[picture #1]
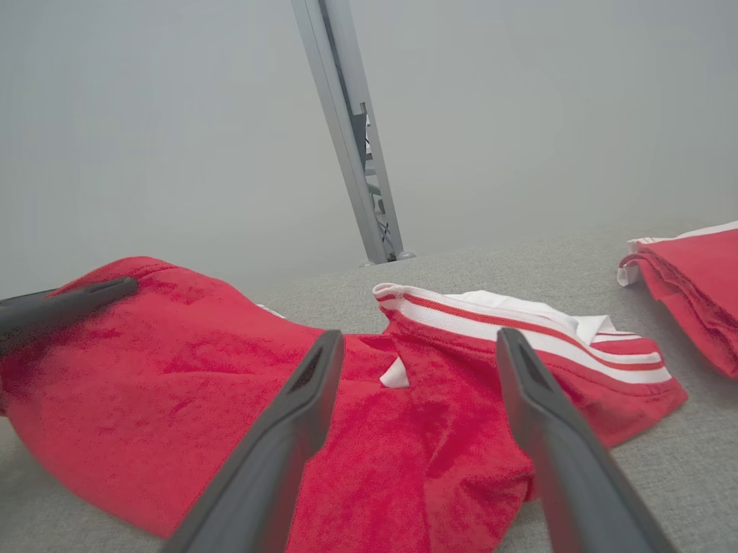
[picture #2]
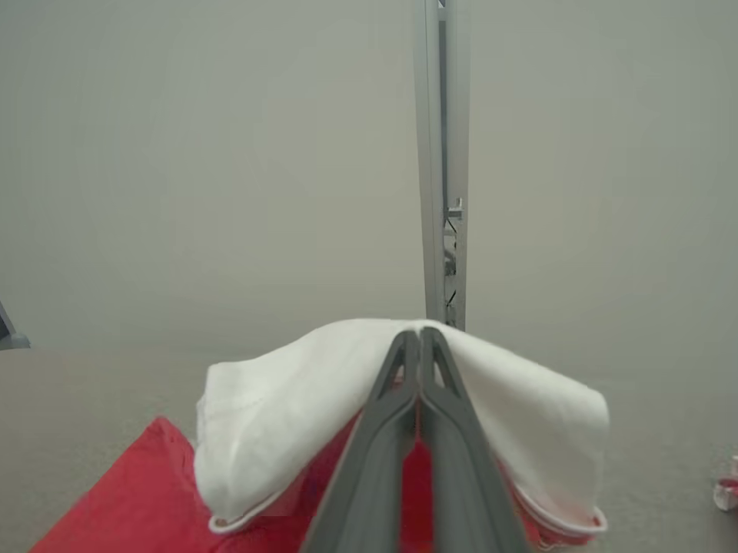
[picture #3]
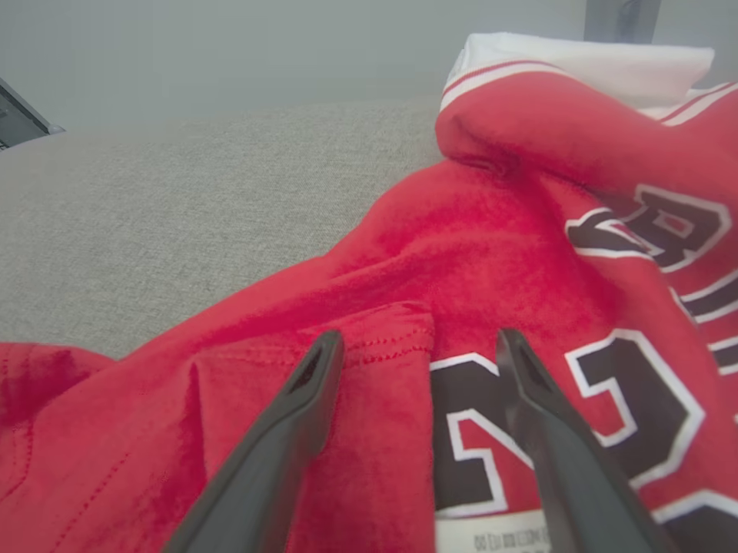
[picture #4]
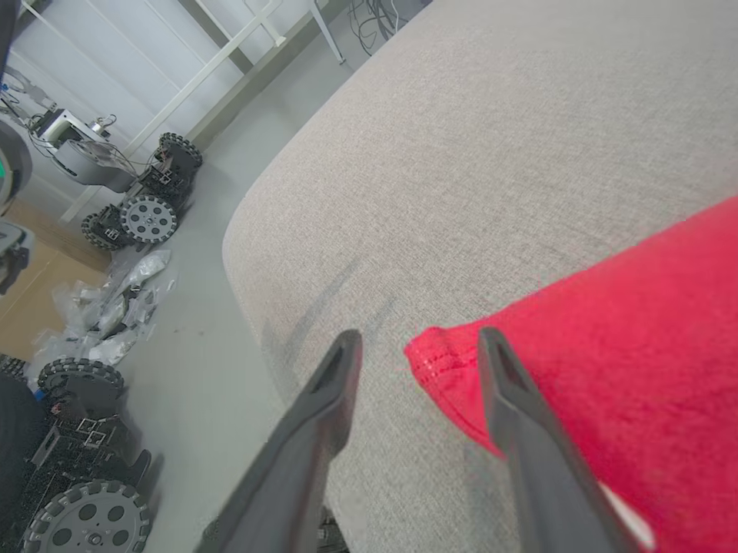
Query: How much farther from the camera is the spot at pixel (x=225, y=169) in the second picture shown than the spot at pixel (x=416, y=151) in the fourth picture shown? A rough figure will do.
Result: 42 cm
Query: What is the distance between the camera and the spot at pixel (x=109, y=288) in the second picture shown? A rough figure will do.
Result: 85 cm
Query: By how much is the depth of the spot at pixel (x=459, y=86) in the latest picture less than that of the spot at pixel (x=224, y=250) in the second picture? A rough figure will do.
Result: 45 cm
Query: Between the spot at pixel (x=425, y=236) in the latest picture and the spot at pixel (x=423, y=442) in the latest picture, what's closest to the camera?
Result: The spot at pixel (x=423, y=442) in the latest picture
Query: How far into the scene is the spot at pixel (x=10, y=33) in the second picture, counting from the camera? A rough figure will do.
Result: 69 cm
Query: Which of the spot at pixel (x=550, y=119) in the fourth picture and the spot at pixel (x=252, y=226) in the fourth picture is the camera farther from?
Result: The spot at pixel (x=252, y=226) in the fourth picture
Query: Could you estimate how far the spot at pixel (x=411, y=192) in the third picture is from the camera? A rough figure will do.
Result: 14 cm
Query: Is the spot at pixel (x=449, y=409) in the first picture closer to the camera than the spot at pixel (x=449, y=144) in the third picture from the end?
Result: Yes
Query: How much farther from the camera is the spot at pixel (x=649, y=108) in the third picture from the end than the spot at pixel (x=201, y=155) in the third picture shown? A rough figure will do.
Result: 19 cm
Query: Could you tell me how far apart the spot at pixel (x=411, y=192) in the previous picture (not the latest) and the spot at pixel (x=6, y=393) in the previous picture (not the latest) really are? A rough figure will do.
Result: 16 cm
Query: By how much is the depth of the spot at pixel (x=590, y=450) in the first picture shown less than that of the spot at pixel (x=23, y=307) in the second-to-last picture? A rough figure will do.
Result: 15 cm
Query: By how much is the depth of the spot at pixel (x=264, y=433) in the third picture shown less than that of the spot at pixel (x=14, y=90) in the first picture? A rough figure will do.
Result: 55 cm
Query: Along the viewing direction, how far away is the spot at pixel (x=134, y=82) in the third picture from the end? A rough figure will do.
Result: 67 cm
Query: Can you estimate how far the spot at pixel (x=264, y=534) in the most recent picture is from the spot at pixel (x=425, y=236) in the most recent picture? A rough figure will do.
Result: 17 cm
